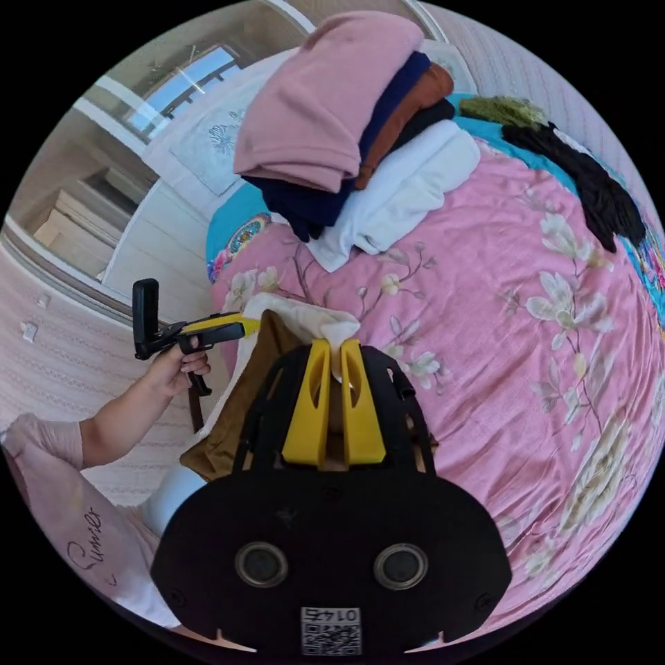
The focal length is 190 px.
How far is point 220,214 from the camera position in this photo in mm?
726

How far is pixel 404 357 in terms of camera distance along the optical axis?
0.21m

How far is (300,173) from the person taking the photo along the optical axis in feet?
0.48

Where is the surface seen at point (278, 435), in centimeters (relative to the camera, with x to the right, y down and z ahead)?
(-2.0, 3.5, 6.4)

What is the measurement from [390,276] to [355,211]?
0.325 feet

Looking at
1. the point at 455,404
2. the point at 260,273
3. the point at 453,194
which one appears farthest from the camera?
the point at 260,273

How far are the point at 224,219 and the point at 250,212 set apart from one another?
0.673 ft

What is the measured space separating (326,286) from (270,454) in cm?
25.4

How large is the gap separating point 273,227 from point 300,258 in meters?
0.16

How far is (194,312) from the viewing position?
1189 mm

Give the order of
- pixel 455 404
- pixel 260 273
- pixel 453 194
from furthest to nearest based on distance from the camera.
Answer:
pixel 260 273 → pixel 453 194 → pixel 455 404

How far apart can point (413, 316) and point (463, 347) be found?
0.224ft

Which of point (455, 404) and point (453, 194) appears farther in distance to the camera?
point (453, 194)

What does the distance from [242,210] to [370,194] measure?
26.08 inches

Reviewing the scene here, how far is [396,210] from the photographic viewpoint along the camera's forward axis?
9.00 inches

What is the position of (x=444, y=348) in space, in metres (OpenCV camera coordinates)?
(0.124, 0.010, 0.198)

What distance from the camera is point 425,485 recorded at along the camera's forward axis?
1.71 inches

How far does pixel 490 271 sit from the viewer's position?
0.635 feet

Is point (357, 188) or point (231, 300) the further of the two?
point (231, 300)

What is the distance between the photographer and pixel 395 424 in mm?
67

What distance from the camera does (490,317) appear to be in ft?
0.60

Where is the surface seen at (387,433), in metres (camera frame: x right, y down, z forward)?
(0.020, 0.034, 0.065)
